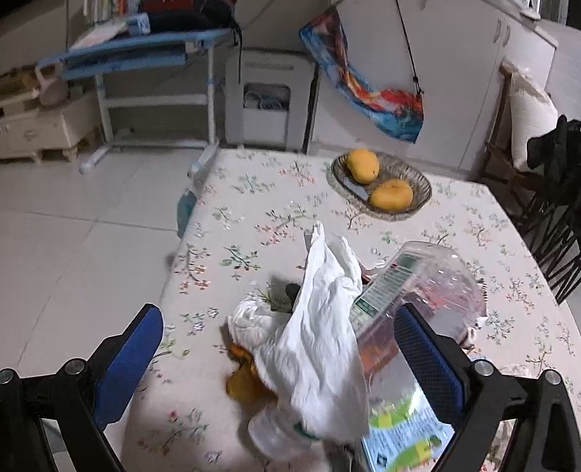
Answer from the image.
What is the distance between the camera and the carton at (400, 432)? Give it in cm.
14.5 centimetres.

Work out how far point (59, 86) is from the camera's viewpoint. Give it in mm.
892 millimetres.

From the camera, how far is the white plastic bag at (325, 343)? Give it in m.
0.128 metres.

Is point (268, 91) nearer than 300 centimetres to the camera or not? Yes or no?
Yes.

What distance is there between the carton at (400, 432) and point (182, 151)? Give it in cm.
137.0 centimetres.

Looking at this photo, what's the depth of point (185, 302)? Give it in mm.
235 millimetres.

